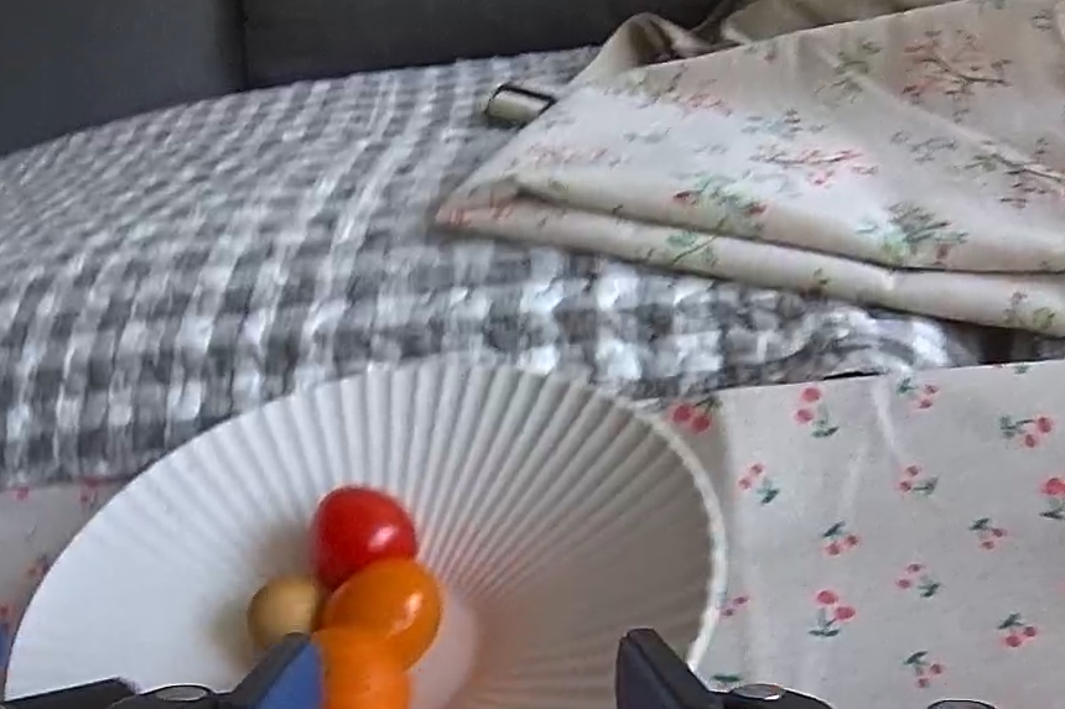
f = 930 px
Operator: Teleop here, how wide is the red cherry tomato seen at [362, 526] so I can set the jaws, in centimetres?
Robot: The red cherry tomato seen at [362, 526]: about 3.3 centimetres.
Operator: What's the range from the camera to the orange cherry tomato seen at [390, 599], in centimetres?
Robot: The orange cherry tomato seen at [390, 599] sits about 26.9 centimetres away.
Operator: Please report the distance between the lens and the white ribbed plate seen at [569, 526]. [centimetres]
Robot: 28.9 centimetres from the camera.
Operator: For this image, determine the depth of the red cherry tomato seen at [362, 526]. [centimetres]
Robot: That's 29.0 centimetres.
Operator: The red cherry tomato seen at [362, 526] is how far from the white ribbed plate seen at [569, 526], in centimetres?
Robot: I get 6.5 centimetres.
